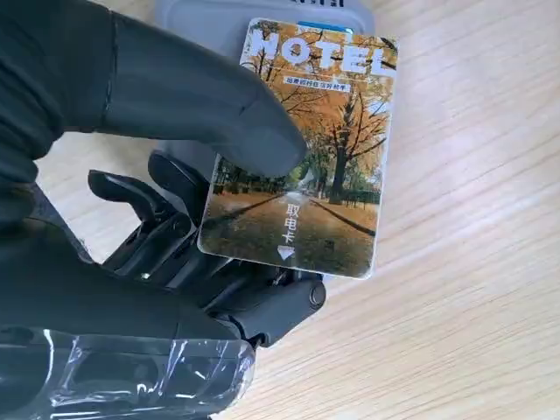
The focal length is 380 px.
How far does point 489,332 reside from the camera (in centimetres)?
21.1

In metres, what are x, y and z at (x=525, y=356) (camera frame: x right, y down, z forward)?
(0.146, 0.087, 0.217)

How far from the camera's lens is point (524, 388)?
0.738 ft

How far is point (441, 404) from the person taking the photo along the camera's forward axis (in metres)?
0.23

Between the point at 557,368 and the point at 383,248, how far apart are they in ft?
0.46

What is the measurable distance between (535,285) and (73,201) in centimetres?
24.5

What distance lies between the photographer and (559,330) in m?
0.21

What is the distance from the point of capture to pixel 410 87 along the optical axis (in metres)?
0.17

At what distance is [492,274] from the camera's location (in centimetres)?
19.8

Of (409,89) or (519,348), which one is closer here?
(409,89)

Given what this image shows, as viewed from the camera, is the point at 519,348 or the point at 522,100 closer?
the point at 522,100

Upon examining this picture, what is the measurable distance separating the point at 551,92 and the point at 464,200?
61 millimetres

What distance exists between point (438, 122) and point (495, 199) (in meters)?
0.05

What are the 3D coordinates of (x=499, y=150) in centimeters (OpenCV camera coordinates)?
(10.4, -2.8, 17.4)

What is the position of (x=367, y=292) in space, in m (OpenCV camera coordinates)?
(0.047, 0.045, 0.202)

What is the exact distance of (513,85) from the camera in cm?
16.4

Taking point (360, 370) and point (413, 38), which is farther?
point (360, 370)

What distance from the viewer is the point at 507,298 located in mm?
203

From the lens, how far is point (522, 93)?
0.17 meters

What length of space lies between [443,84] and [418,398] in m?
0.18

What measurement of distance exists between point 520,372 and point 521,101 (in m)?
0.16
